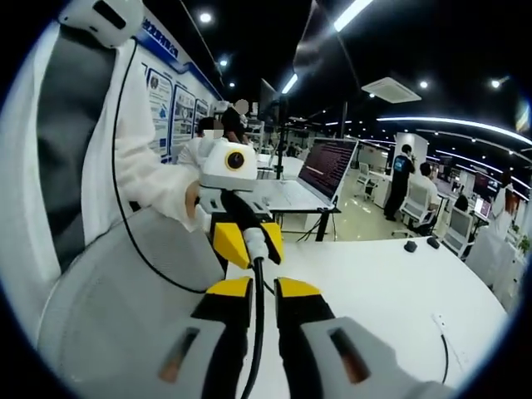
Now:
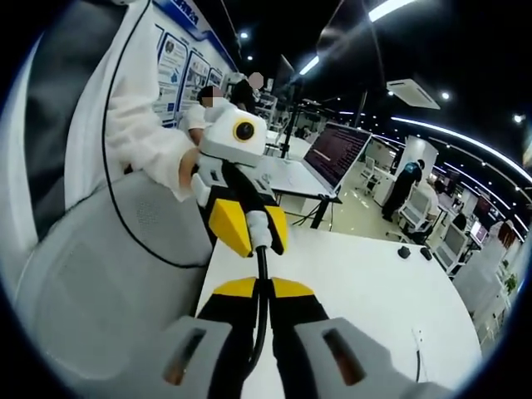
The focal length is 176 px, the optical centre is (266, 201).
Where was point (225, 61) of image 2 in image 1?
[209, 90]
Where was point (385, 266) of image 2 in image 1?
[393, 263]
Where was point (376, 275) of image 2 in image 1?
[386, 273]
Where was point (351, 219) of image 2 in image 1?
[354, 226]
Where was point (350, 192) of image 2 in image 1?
[349, 201]
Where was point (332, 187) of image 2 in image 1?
[329, 199]
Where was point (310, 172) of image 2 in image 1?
[306, 188]
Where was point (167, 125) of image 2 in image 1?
[163, 160]
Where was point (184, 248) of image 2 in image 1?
[199, 275]
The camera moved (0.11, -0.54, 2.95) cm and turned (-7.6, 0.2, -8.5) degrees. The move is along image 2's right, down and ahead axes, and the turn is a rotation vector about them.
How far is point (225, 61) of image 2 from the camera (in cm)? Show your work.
Match in image 1: (209, 90)
Lens distortion: too large to triangulate
Depth by eye ≈ 291.1 cm
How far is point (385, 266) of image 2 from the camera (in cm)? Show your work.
Match in image 1: (393, 263)
Lens distortion: too large to triangulate
Depth by eye ≈ 51.2 cm
